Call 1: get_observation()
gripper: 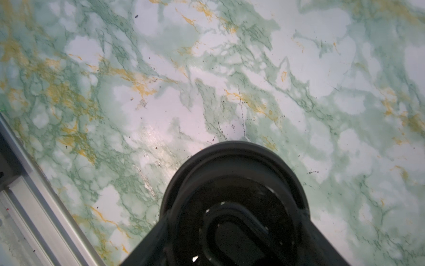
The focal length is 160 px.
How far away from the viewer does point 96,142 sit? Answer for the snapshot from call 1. 0.216 m.
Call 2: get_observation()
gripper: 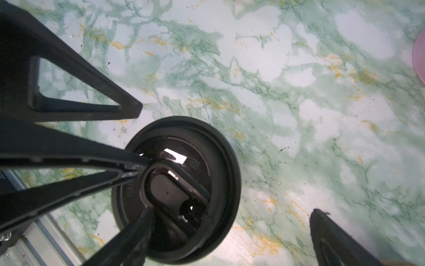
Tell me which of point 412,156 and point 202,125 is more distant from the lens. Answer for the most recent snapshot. Point 412,156.
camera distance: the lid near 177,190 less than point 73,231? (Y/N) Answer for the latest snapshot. Y.
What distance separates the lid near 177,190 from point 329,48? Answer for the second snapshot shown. 0.247 m.
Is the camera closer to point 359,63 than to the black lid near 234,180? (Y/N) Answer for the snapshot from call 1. N.
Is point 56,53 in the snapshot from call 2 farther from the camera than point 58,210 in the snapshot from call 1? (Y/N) N.
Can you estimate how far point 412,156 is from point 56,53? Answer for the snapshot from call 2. 0.345 m.
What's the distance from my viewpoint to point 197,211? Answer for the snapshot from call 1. 0.082 m.
